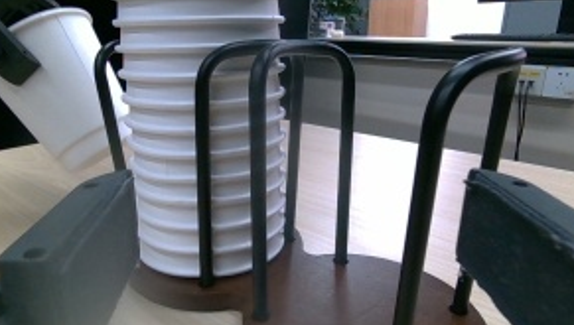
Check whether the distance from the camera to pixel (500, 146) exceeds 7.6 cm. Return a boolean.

True

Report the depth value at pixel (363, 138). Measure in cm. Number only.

54.3

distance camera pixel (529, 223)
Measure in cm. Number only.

7.9

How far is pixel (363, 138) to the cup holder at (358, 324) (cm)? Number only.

37.3

